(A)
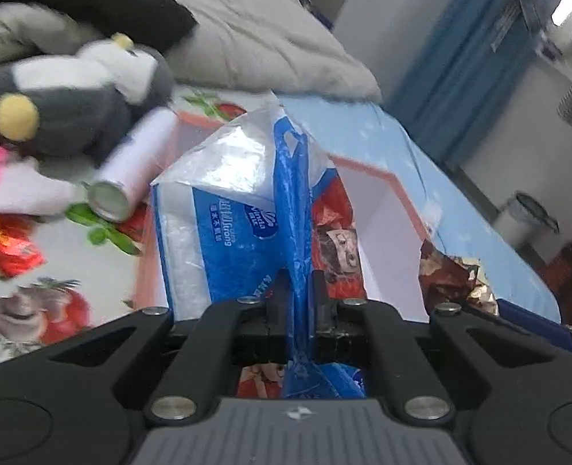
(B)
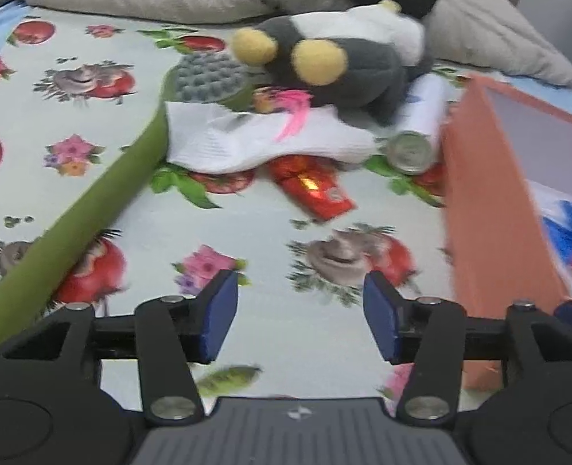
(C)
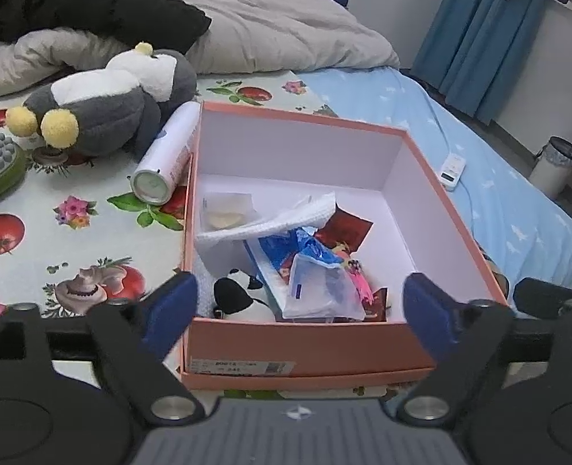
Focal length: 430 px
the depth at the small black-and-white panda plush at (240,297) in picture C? I'd estimate 15.0 in.
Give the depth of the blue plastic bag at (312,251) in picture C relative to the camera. It's 16.4 in away.
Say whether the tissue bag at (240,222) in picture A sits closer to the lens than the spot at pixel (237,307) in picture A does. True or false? False
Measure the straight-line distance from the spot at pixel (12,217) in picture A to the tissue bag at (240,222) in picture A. It's about 14.8 in.
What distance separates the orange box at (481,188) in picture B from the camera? Somewhere near 14.9 in.
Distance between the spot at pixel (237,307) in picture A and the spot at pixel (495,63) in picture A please Estimated: 97.1 in.
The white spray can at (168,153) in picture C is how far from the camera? Around 22.1 in.
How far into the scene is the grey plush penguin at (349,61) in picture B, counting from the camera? Its depth is about 17.1 in.
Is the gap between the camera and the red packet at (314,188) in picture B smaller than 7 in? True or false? False
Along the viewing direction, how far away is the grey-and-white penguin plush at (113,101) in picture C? Roughly 20.8 in from the viewpoint.
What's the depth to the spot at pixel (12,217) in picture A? Depth: 15.8 in.
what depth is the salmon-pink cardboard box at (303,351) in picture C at Roughly 14.1 in.
